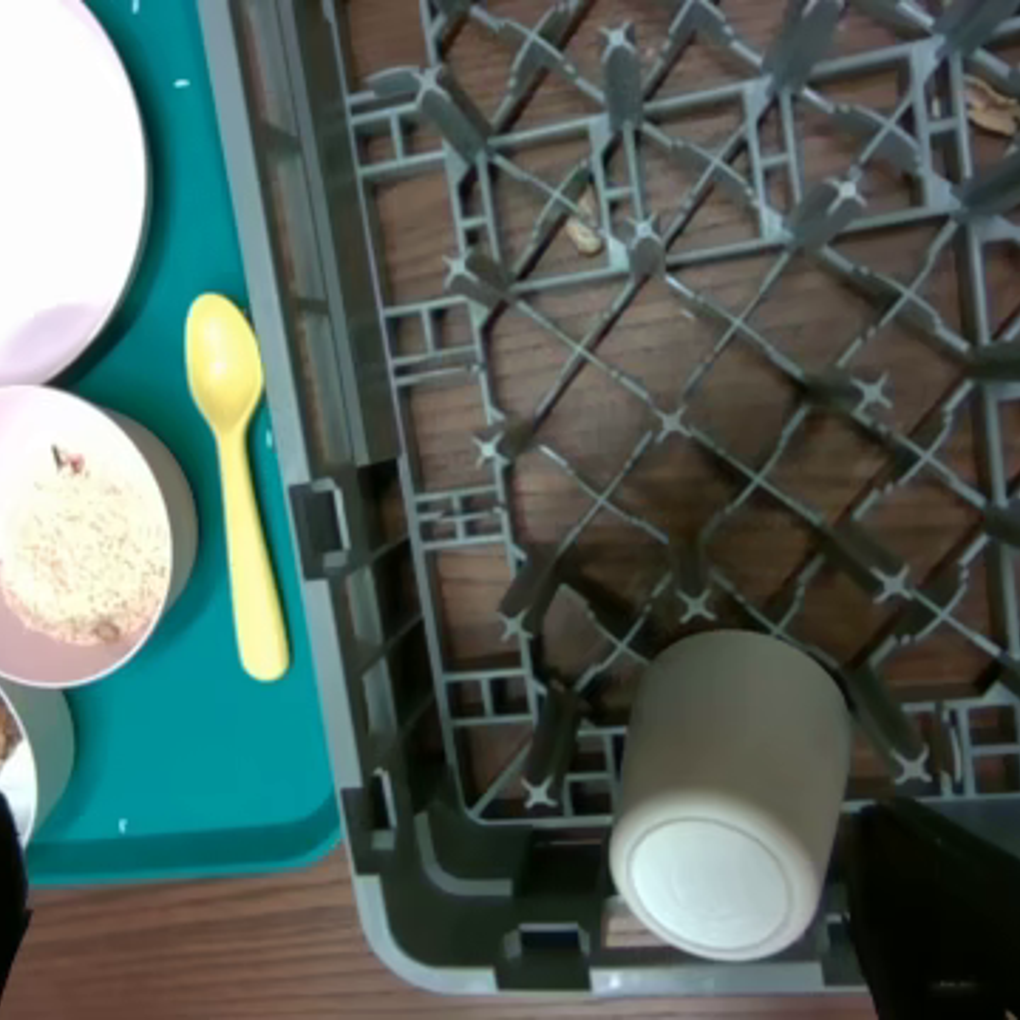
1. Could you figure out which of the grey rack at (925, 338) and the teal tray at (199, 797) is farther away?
the teal tray
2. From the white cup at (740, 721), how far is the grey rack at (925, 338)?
14.8 centimeters
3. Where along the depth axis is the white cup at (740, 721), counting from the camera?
27.3 centimeters
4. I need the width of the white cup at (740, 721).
6.2 centimeters
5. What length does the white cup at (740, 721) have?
10.3 centimeters
